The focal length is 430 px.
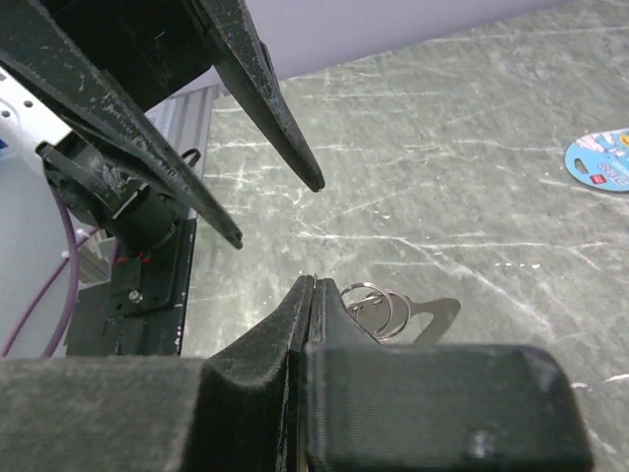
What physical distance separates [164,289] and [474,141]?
14.25 inches

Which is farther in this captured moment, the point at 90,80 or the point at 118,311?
the point at 118,311

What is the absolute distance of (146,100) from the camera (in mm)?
175

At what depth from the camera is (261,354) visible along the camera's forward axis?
8.1cm

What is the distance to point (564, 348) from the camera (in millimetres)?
306

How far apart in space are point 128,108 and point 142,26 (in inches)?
1.85

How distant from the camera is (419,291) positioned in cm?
36.7

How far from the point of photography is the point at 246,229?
0.467 m

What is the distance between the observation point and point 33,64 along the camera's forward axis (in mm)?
115

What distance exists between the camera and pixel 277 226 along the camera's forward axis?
457 millimetres

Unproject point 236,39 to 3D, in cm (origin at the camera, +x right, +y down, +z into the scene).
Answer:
(-2.3, -5.9, 12.9)

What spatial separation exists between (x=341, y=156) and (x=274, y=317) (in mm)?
414

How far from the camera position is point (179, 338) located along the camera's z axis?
402mm

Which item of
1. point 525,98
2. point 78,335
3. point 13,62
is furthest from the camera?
point 525,98

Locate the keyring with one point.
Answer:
(378,310)

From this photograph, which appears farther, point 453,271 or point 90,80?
point 453,271

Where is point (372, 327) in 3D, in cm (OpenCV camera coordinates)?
(4.9, 7.7, 35.7)

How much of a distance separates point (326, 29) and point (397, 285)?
419 millimetres
